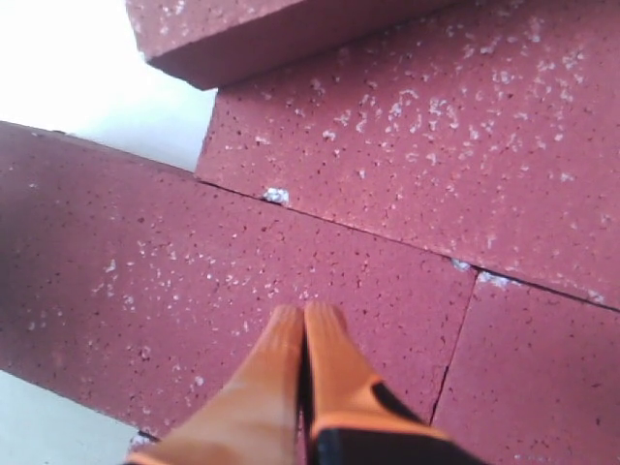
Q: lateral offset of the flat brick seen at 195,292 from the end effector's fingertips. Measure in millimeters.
My estimate is 49mm to the left.
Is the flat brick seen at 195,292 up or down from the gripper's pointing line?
You'd move down.
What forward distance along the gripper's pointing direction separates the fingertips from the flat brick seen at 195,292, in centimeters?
8.8cm.
